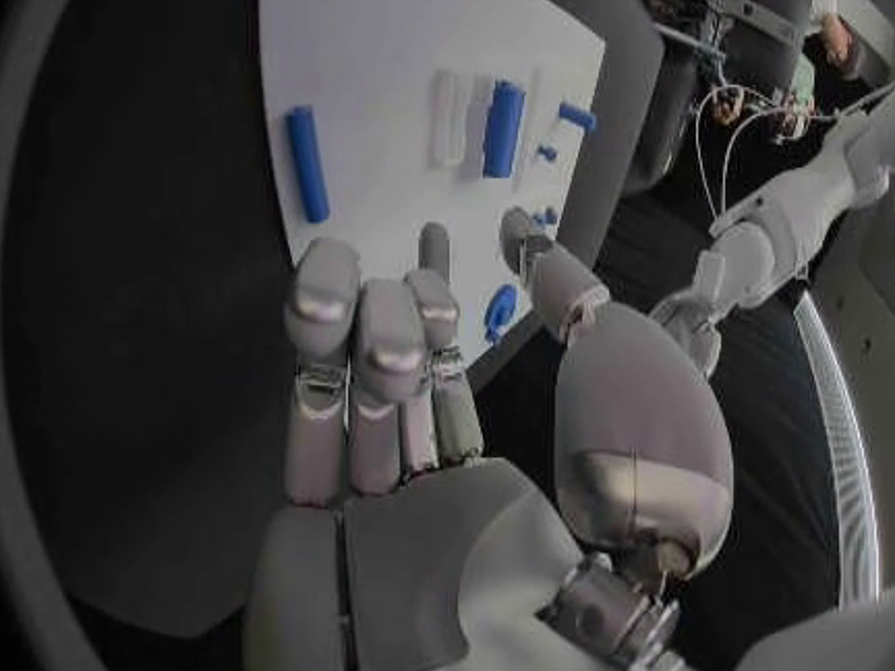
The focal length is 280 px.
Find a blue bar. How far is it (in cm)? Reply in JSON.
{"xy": [301, 127], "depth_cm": 10.3}
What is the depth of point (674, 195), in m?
2.450
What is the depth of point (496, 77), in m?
0.198
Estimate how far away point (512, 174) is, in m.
0.279
